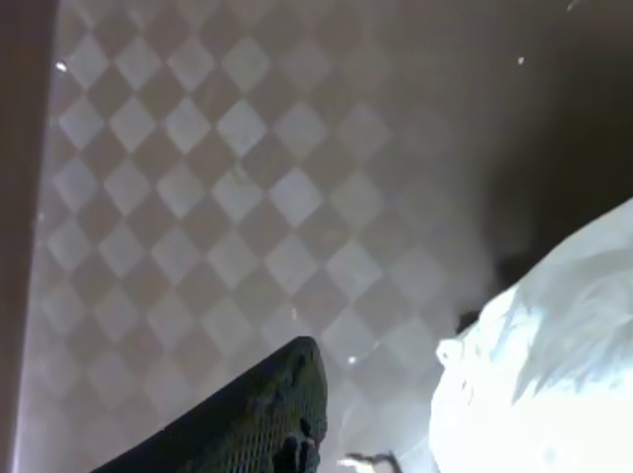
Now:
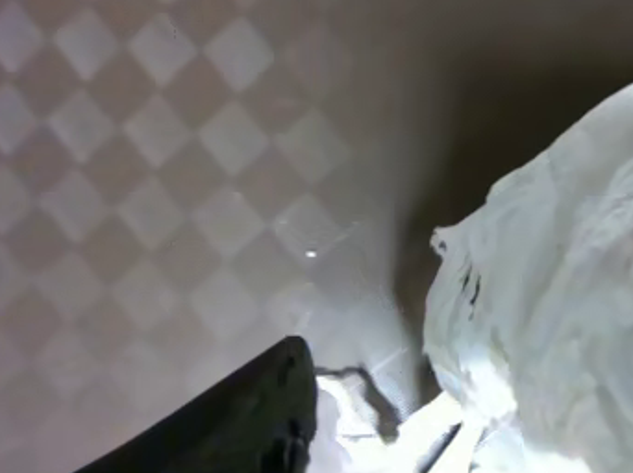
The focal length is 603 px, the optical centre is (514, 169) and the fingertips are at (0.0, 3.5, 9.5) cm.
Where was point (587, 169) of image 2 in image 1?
[553, 295]
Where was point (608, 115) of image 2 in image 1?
[567, 251]
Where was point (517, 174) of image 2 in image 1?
[500, 298]
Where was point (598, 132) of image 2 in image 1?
[560, 265]
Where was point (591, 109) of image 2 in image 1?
[556, 246]
